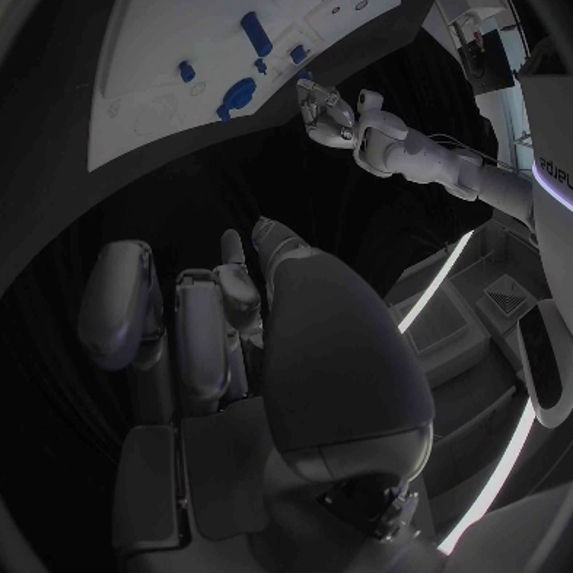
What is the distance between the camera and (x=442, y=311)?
6.651ft

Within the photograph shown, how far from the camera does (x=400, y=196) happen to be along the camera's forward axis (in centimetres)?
102.5

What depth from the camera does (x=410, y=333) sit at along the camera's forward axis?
6.920ft

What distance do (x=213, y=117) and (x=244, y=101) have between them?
66mm

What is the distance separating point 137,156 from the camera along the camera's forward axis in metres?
0.227

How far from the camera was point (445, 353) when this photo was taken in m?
1.802

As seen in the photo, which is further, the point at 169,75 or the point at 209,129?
the point at 209,129

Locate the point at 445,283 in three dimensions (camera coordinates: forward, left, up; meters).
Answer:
(2.191, -2.181, 0.013)

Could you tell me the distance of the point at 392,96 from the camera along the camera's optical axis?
2.549ft

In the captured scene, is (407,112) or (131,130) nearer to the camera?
(131,130)

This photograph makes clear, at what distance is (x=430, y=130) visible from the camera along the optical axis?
2.951 ft

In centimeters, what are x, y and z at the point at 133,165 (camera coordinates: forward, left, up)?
(23.6, 24.9, 15.6)

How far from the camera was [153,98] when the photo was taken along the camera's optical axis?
15.0 centimetres

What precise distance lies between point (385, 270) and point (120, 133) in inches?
57.37

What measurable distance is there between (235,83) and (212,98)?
43mm

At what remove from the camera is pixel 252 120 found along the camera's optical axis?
469mm

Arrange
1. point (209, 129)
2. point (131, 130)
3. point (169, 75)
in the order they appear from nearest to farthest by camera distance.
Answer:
point (169, 75)
point (131, 130)
point (209, 129)

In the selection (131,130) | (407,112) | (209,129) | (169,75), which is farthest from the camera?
(407,112)

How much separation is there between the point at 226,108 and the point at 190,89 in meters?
0.105

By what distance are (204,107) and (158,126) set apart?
0.085 meters

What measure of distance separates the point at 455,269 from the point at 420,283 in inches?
22.86

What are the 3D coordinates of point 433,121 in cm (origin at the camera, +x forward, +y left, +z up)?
(87.2, -95.0, 82.9)
